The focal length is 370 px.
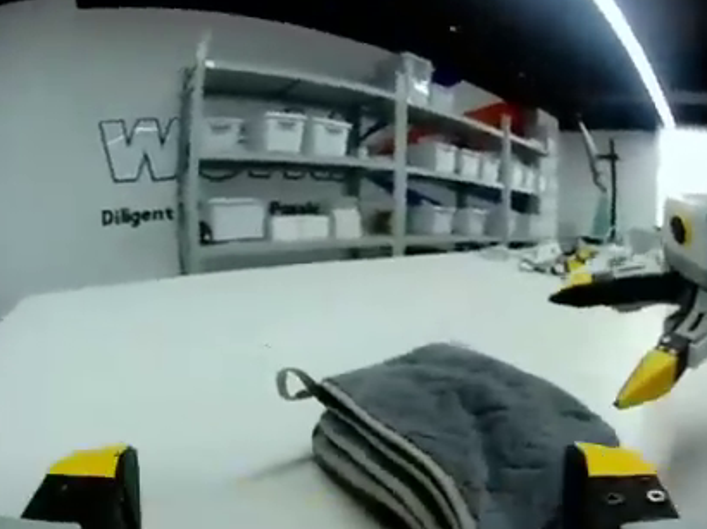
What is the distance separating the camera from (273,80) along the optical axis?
7.285 feet

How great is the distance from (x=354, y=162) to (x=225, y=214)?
3.145ft

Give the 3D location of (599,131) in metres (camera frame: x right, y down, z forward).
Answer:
(4.189, -2.347, 4.997)

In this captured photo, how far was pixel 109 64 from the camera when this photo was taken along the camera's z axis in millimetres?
1975

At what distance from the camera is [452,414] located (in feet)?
0.721

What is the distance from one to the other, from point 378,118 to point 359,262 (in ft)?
8.399

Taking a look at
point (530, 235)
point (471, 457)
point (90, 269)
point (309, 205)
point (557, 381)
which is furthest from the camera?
point (530, 235)

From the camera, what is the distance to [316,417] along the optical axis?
31.1 centimetres

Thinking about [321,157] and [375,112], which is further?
[375,112]

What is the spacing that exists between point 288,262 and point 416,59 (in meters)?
2.105

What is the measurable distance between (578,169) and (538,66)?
2.377 m

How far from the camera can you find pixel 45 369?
336 millimetres

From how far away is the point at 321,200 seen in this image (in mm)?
3219

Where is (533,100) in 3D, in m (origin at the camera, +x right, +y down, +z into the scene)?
(2.696, -2.499, 4.684)

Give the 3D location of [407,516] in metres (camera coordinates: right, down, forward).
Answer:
(0.031, 0.137, 0.167)

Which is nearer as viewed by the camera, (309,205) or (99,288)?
(99,288)

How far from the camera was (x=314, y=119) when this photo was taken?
7.577 ft

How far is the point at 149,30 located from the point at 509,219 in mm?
4001

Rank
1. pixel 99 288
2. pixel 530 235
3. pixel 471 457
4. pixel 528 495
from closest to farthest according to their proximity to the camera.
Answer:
pixel 528 495, pixel 471 457, pixel 99 288, pixel 530 235

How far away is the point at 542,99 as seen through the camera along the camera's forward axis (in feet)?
15.003

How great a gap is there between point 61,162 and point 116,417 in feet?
8.375

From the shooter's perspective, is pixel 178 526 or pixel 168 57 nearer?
pixel 178 526

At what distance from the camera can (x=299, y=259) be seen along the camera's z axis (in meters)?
3.114
